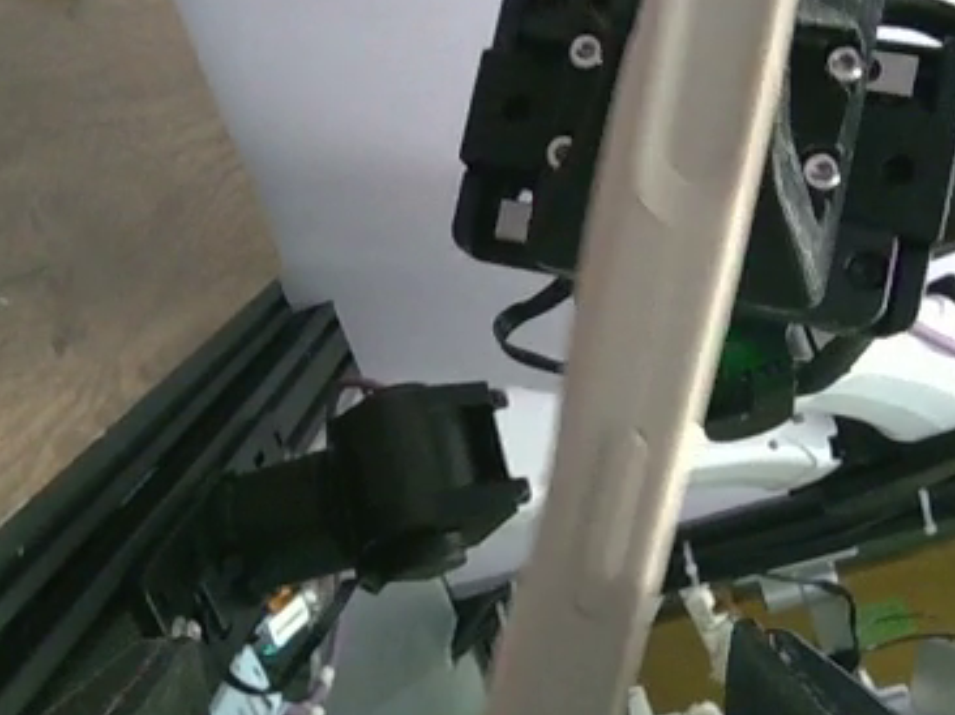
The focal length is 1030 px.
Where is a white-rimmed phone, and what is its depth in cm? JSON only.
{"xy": [695, 100], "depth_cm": 8.6}
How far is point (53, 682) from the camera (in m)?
0.38
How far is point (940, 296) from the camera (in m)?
0.51
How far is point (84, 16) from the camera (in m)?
0.57
